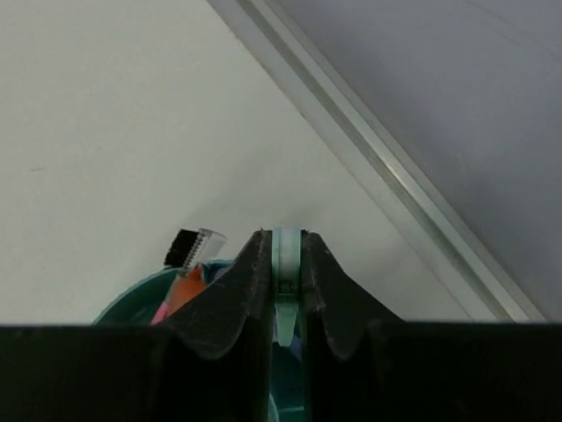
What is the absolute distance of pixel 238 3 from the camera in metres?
0.410

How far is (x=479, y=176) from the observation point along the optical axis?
1.155 feet

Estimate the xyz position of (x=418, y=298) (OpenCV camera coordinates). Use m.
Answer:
(0.094, 0.059, 0.347)

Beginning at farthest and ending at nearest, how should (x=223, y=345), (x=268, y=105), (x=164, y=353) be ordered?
1. (x=268, y=105)
2. (x=223, y=345)
3. (x=164, y=353)

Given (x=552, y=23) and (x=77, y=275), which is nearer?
(x=552, y=23)

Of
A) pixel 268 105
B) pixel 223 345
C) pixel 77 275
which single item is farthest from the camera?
pixel 268 105

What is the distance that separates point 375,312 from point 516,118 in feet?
0.786

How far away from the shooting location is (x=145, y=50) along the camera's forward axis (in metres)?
0.381

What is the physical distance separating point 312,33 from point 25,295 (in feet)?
0.960

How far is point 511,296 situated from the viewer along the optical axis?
0.372 m

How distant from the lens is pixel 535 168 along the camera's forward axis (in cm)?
29.9

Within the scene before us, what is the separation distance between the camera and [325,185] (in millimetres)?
362

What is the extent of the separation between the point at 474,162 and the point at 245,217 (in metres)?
0.163

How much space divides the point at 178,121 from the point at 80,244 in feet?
0.363

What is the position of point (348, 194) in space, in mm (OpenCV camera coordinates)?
(48, -12, 361)

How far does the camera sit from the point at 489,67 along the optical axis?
10.83 inches

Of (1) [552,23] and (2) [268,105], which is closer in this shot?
(1) [552,23]

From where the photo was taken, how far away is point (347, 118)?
394 millimetres

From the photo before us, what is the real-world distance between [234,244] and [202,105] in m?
0.106

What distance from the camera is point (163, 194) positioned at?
359mm

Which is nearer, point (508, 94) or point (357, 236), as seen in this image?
point (508, 94)

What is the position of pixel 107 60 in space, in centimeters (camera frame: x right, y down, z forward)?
(-13.3, -11.5, 37.8)

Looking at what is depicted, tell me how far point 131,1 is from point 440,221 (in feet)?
0.967
